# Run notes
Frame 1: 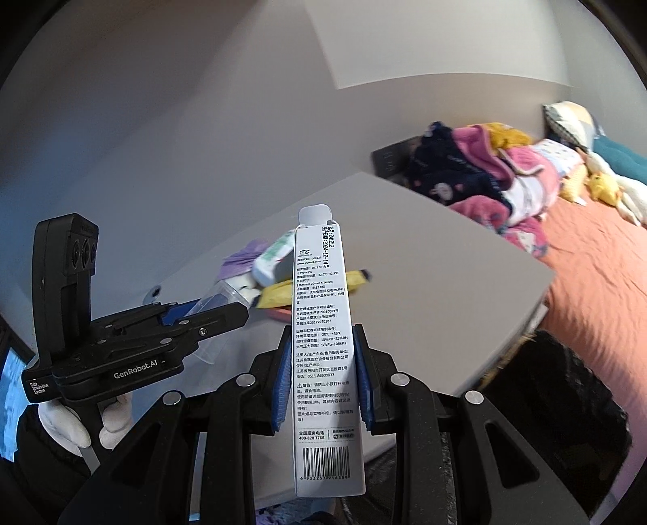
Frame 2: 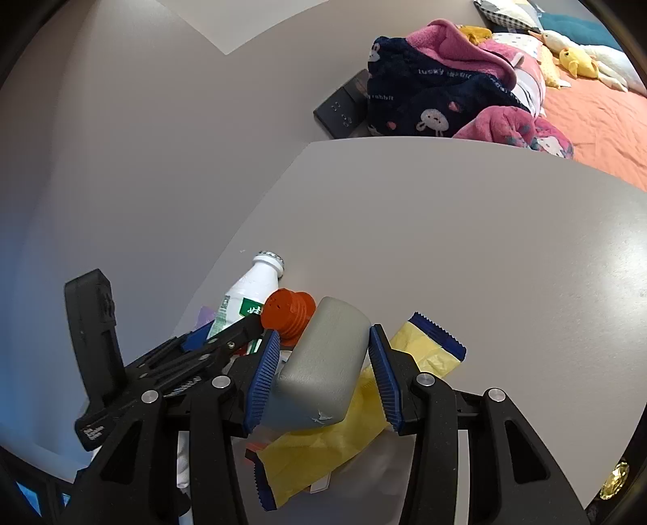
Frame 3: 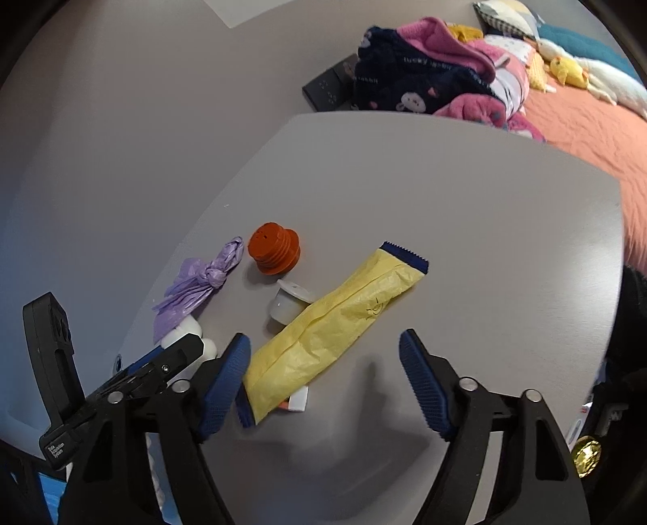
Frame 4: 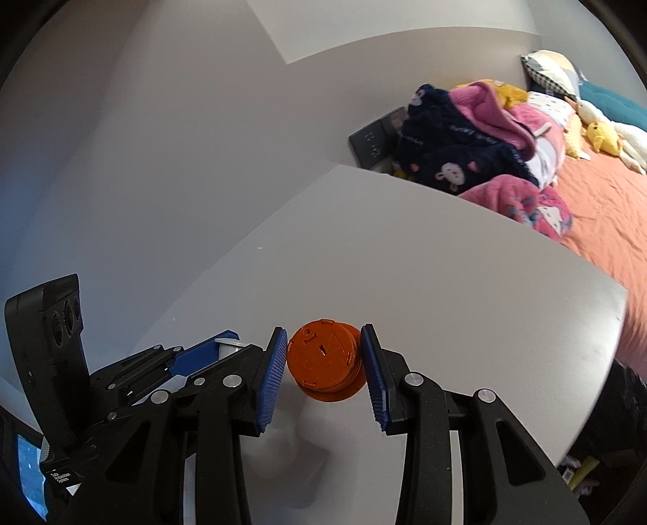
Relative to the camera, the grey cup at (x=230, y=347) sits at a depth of 15.9 cm.
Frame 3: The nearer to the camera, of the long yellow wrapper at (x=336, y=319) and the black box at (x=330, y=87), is the long yellow wrapper.
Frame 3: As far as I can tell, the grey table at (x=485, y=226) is 14.7 cm from the camera.
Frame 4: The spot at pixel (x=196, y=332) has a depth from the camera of 32.0 cm.
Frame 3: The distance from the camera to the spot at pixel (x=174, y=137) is 28.4 cm.
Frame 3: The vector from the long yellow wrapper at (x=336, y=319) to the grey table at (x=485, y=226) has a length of 12.3 cm.
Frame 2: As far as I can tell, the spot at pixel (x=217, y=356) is 14.2 cm from the camera.
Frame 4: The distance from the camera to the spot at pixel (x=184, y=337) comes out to 32.5 cm.
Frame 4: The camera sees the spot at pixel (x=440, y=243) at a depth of 24.0 cm.
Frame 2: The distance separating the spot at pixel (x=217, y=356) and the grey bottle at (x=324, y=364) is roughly 8.6 cm.
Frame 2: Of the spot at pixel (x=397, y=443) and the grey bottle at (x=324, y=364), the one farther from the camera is the spot at pixel (x=397, y=443).
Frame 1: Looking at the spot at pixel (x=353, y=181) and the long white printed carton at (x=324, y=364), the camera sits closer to the long white printed carton at (x=324, y=364).
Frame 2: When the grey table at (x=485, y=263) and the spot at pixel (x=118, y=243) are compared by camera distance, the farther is the spot at pixel (x=118, y=243).
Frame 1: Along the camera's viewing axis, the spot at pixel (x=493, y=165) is 41.4 cm out.
